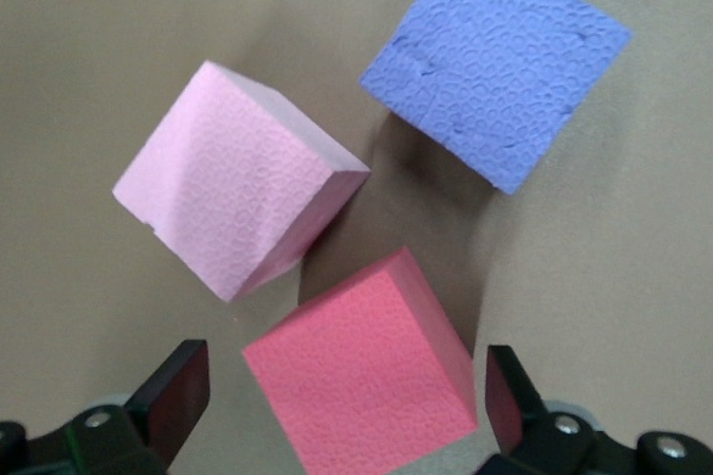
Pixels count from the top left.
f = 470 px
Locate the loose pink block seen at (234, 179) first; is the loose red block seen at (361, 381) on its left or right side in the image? Right.
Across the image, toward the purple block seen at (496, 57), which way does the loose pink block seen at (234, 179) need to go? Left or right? Right.
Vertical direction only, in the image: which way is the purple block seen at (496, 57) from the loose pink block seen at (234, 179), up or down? Up.
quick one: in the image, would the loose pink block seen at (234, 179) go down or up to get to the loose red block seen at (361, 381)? Down.
